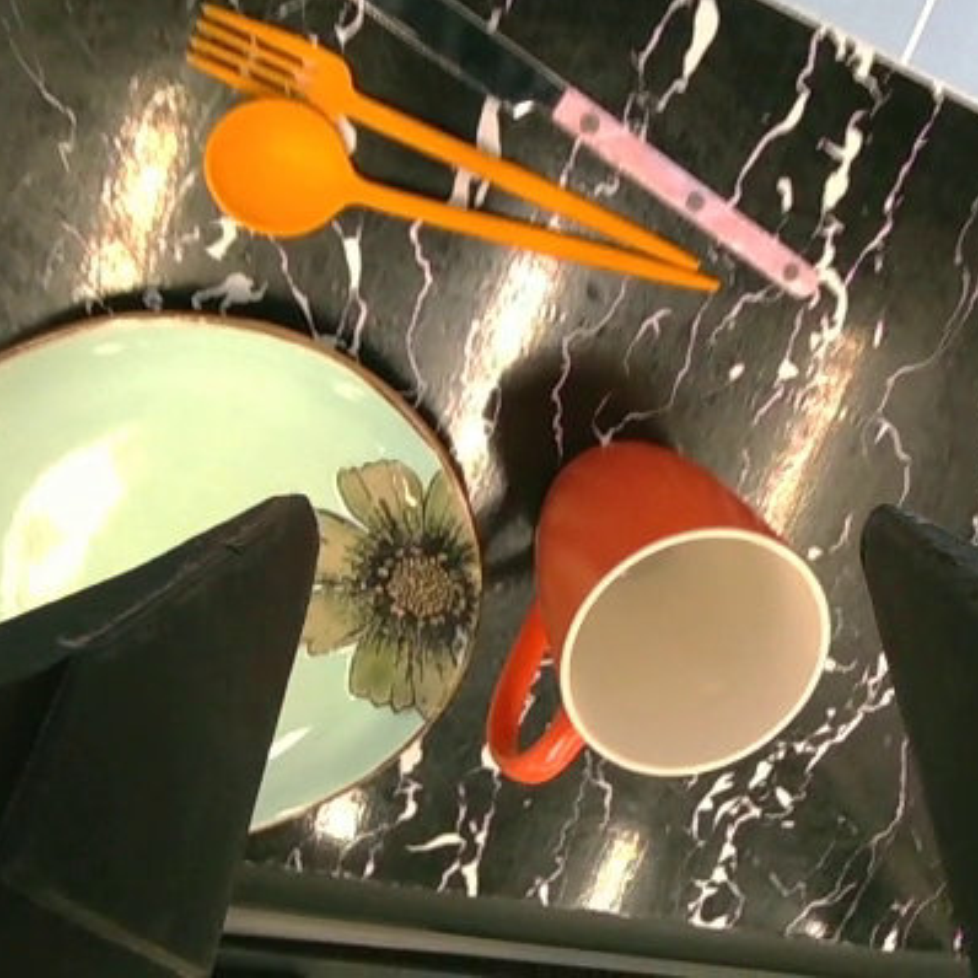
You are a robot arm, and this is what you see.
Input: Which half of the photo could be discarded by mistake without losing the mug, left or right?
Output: left
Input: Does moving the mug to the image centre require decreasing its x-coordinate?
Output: yes
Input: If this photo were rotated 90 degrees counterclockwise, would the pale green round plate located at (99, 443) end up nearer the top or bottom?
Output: bottom
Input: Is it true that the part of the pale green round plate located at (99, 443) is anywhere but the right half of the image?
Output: yes
